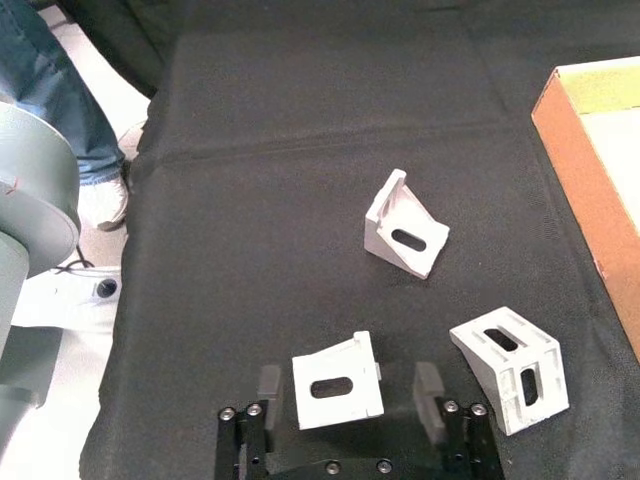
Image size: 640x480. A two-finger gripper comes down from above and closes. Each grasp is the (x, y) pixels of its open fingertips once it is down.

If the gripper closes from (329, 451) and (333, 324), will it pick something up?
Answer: Yes

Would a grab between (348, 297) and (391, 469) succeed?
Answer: Yes

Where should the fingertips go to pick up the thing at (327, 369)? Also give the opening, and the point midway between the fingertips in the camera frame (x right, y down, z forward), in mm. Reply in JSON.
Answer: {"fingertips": [[274, 392], [397, 370]], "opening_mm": 64, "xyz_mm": [9, 72, 201]}

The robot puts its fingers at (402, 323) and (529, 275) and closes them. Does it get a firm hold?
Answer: No

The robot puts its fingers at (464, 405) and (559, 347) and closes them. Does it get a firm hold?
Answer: Yes

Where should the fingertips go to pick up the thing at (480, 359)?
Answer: [[446, 379], [560, 340]]

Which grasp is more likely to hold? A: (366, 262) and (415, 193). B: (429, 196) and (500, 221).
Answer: A

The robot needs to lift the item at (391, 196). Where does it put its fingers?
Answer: [[364, 267], [422, 191]]

